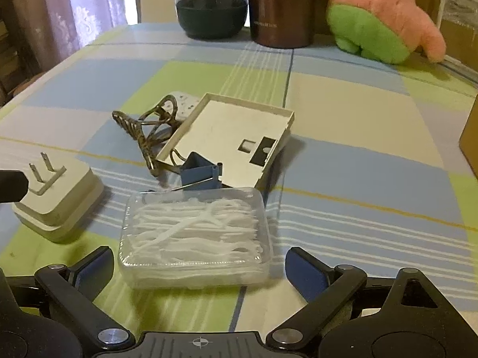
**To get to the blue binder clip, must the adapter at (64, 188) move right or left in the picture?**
right

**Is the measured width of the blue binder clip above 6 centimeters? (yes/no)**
No

